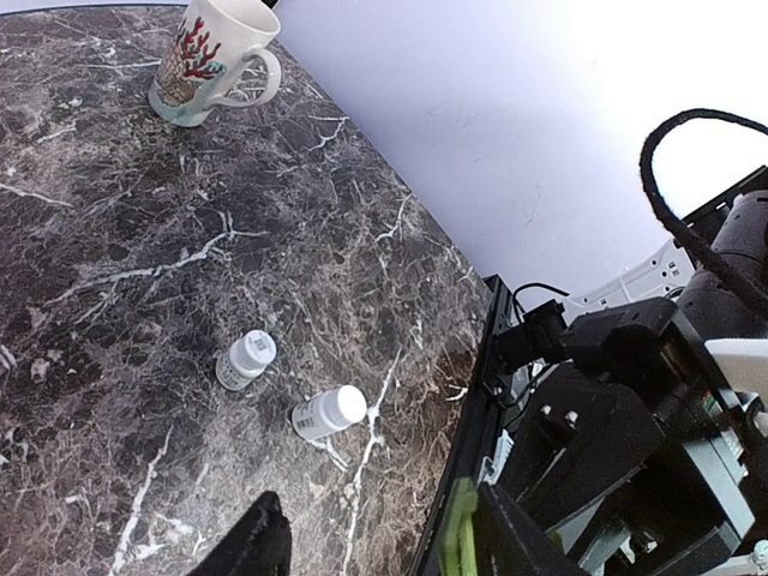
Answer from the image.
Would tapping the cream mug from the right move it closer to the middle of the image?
no
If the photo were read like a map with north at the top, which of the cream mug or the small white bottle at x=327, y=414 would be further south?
the small white bottle
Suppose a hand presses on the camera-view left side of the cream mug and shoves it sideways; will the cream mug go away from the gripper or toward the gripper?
toward the gripper
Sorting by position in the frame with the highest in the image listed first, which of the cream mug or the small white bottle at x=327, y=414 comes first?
the cream mug
